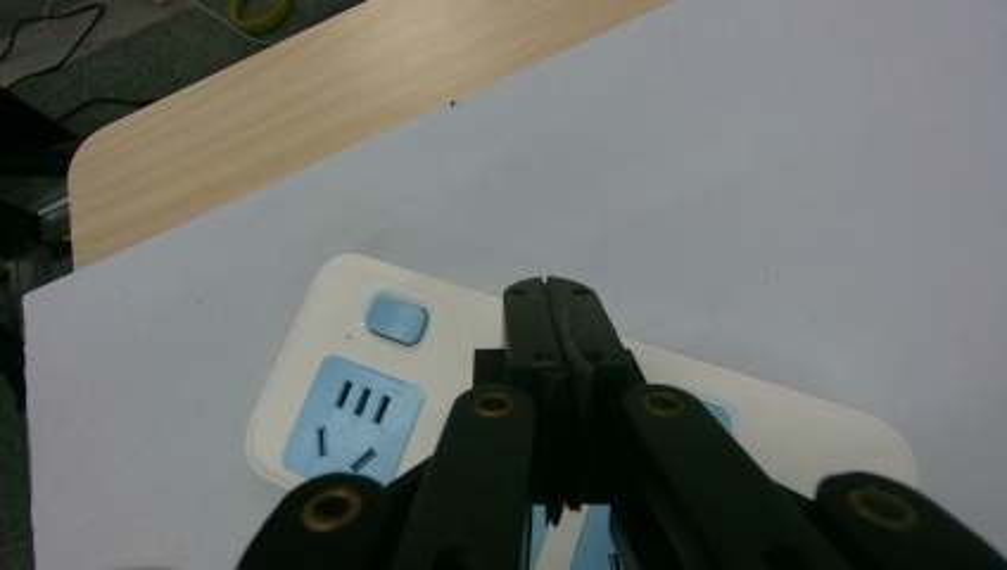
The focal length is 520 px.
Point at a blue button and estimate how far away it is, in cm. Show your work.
Pixel: (397, 319)
Endpoints: (390, 337), (404, 299)
Apparent size = √((404 - 390)² + (337 - 299)²) = 40 px
Actual size ≈ 1.2 cm
Depth = focal length × actual size / apparent size = 520 × 1.2 / 40 = 15.6 cm
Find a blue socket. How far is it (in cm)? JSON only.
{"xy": [352, 419], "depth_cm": 14.3}
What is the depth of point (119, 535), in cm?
17.6
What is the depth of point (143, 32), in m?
1.250
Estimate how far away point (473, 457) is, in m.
0.061
